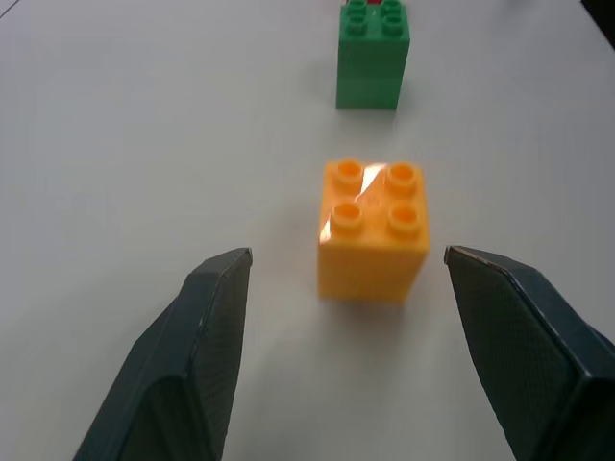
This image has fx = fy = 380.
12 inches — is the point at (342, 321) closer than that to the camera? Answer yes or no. Yes.
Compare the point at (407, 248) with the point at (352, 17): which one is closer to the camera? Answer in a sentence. Between the point at (352, 17) and the point at (407, 248), the nearer to the camera turns out to be the point at (407, 248).
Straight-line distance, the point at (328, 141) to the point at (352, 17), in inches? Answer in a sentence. The direct distance between the point at (328, 141) and the point at (352, 17) works out to 2.1 inches.
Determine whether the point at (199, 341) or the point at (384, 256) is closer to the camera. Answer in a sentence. Of the point at (199, 341) and the point at (384, 256), the one in front from the camera's view is the point at (199, 341).
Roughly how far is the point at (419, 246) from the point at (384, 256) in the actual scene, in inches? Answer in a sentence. The actual distance between the point at (419, 246) and the point at (384, 256) is close to 0.4 inches.
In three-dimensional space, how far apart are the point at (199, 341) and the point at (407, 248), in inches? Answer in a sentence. The actual distance between the point at (199, 341) and the point at (407, 248) is close to 2.2 inches.
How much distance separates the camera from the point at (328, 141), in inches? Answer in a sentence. The distance from the camera to the point at (328, 141) is 6.7 inches.
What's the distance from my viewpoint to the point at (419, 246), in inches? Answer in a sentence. The point at (419, 246) sits 3.7 inches from the camera.
